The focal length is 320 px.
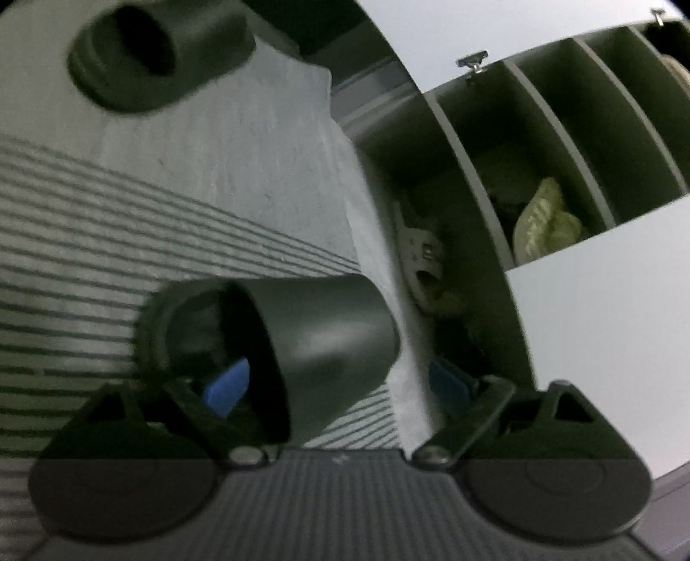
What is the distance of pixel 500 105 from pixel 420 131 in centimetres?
19.2

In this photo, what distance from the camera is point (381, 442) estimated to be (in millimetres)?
291

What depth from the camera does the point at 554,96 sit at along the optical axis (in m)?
0.518

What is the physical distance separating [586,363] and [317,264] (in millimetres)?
363

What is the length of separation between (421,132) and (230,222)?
1.745 ft

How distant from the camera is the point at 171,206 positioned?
0.177m

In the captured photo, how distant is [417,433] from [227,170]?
1.211 feet

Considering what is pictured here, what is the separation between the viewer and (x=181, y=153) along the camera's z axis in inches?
7.71

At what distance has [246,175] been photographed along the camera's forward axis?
257 millimetres

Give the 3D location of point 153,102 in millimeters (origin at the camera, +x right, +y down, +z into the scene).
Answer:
(-141, -136, 176)

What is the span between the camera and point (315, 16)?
0.463 m

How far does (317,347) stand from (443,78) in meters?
0.548

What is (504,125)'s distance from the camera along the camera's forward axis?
600 mm

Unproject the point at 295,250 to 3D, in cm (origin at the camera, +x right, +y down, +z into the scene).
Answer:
(-4.4, -3.3, 28.5)

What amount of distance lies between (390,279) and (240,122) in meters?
0.314

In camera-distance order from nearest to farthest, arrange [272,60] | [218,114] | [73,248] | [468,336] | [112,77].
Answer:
1. [73,248]
2. [112,77]
3. [218,114]
4. [272,60]
5. [468,336]

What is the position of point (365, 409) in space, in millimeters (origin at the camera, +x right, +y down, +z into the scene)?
(20, 115, 285)

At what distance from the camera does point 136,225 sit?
15.0 centimetres

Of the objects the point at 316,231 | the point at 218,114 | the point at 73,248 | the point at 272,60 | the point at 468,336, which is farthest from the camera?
the point at 468,336

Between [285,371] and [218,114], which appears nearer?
[285,371]

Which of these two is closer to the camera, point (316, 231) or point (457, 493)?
point (457, 493)

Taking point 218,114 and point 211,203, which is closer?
point 211,203

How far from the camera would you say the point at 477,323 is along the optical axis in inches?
24.50
